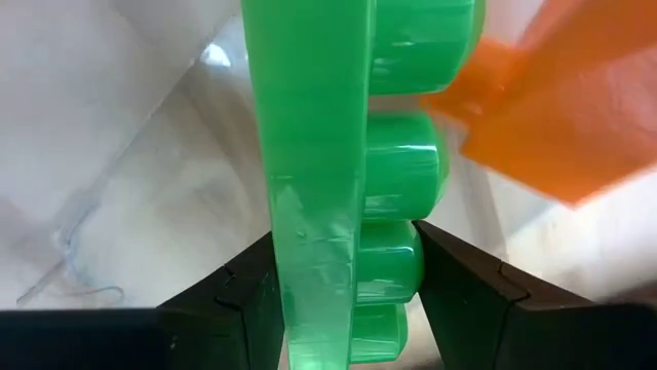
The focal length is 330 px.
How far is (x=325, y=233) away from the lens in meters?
0.069

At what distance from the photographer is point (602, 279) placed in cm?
17.0

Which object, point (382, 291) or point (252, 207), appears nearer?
point (382, 291)

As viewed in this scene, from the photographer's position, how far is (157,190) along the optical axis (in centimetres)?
13.1

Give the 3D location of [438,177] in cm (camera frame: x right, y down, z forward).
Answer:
(2.4, -0.2, 7.2)

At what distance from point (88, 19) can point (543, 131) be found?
0.137 metres

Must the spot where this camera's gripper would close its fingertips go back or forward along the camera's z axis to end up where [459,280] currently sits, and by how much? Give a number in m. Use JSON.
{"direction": "back", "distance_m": 0.035}

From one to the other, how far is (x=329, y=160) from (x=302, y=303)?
0.037 m

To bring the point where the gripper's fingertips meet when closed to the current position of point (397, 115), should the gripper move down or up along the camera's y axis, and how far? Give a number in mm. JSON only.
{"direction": "up", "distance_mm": 34}

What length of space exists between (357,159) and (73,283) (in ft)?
0.504

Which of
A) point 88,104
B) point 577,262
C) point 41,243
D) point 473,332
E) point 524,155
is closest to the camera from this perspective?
point 473,332

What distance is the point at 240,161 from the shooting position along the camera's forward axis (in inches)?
5.05

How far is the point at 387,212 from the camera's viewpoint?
7.5cm

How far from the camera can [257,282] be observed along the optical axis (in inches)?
2.67

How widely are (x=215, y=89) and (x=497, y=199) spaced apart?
0.405ft

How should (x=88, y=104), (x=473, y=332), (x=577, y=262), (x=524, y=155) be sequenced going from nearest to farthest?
(x=473, y=332) → (x=524, y=155) → (x=88, y=104) → (x=577, y=262)

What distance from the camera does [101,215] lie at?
5.27 inches

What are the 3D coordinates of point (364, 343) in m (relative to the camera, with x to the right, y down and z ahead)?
(0.011, 0.043, 0.091)

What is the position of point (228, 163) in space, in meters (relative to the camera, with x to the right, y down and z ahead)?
(-0.038, -0.008, 0.128)

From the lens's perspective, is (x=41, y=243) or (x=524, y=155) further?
(x=41, y=243)

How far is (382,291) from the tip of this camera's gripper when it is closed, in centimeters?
2.7

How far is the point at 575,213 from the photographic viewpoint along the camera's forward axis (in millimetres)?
151

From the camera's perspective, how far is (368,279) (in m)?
0.082

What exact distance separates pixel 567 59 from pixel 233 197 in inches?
4.52

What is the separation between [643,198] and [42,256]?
0.265 meters

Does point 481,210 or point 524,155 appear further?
point 481,210

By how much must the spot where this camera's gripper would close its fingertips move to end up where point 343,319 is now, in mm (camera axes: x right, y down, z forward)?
(-6, 14, -28)
